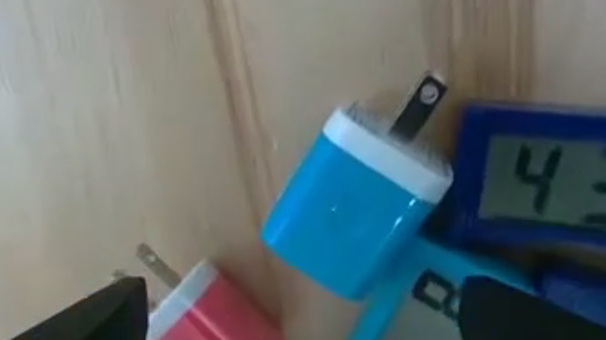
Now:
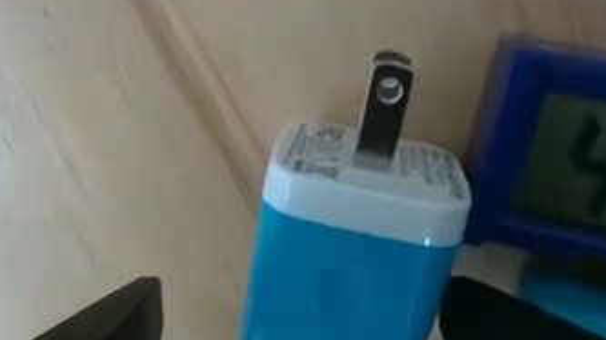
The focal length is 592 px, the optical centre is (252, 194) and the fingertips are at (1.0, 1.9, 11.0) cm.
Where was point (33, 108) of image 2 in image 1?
[103, 23]
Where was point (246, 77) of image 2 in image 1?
[260, 44]
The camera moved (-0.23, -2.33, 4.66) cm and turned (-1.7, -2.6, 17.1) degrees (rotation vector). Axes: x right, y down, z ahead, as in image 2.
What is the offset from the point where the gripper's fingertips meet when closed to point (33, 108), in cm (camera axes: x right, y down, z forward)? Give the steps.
Match in image 1: (103, 23)
Lens distortion: small
With the camera's turn undone = (103, 23) rotated by (1.7, 2.6, -17.1) degrees = (84, 54)
Parallax in y = 54 − 108 = -54 px
Pixels from centre = 54 − 194 = -140 px
Depth = (focal length × move down − pixels from centre × move ahead) ÷ parallax = (592 × (-2.33) − (-140) × 4.66) ÷ (-54) = (-1379.36 − (-652.4)) ÷ (-54) = -726.96 ÷ (-54) = 13.5 cm
Right of the camera = (x − centre x) × depth ÷ focal length = (33 − 252) × 13.5 ÷ 592 = -5.0 cm
Down from the camera = (y − centre y) × depth ÷ focal length = (108 − 194) × 13.5 ÷ 592 = -2.0 cm
Offset = (right, down, depth) − fingertips = (-5.0, -2.0, 13.5) − (1.0, 1.9, 11.0) = (-6.0, -3.9, 2.5) cm
Would closing now pinch that exact spot? no
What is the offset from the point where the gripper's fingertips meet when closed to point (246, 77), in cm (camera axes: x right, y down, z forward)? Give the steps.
Match in image 1: (260, 44)
Lens distortion: small
With the camera's turn undone = (260, 44) rotated by (1.7, 2.6, -17.1) degrees = (239, 26)
Parallax in y = 26 − 77 = -51 px
Pixels from centre = 26 − 194 = -168 px
Depth = (focal length × move down − pixels from centre × move ahead) ÷ parallax = (592 × (-2.33) − (-168) × 4.66) ÷ (-51) = (-1379.36 − (-782.88)) ÷ (-51) = -596.48 ÷ (-51) = 11.7 cm
Right of the camera = (x − centre x) × depth ÷ focal length = (246 − 252) × 11.7 ÷ 592 = -0.1 cm
Down from the camera = (y − centre y) × depth ÷ focal length = (77 − 194) × 11.7 ÷ 592 = -2.3 cm
Offset = (right, down, depth) − fingertips = (-0.1, -2.3, 11.7) − (1.0, 1.9, 11.0) = (-1.1, -4.2, 0.7) cm
Would closing now pinch that exact spot? no
